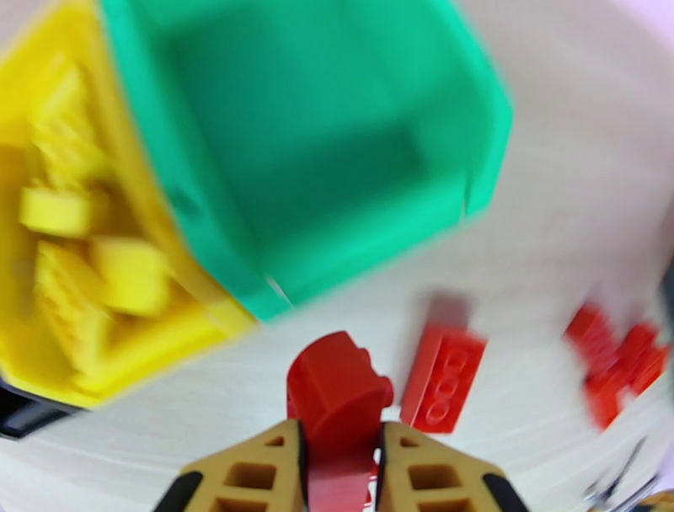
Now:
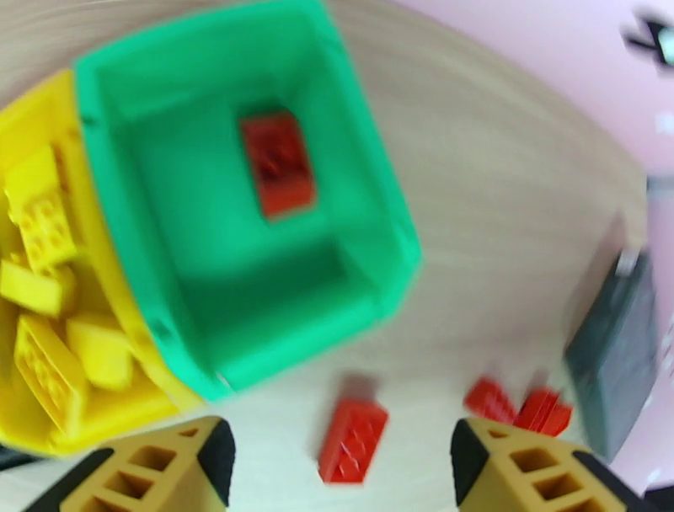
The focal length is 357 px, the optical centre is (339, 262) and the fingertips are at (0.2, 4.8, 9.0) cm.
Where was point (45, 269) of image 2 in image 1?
[68, 184]
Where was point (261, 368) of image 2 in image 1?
[327, 271]
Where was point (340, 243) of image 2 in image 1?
[415, 124]
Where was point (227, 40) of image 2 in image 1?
out of view
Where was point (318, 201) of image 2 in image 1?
[384, 82]
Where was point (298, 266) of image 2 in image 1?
[368, 155]
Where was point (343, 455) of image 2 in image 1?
[431, 396]
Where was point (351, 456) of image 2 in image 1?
[441, 397]
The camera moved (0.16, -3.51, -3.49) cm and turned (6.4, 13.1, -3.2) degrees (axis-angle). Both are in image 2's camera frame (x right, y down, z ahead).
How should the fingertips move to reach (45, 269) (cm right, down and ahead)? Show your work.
Same point in image 1: (68, 184)
Lens distortion: too large to triangulate
Depth ≈ 13.5 cm
Right of the camera ≈ -15.5 cm
Down from the camera ≈ 0.4 cm
Offset = (right, down, depth) - fingertips = (-15.5, 0.4, 13.5) - (0.2, 4.8, 9.0) = (-15.7, -4.4, 4.5) cm
Between the fingers? no
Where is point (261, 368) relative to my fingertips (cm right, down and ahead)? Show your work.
Same point in image 1: (327, 271)
Lens distortion: too large to triangulate
Depth ≈ 17.3 cm
Right of the camera ≈ -4.0 cm
Down from the camera ≈ 5.4 cm
Offset = (right, down, depth) - fingertips = (-4.0, 5.4, 17.3) - (0.2, 4.8, 9.0) = (-4.2, 0.6, 8.3) cm
Between the fingers? no
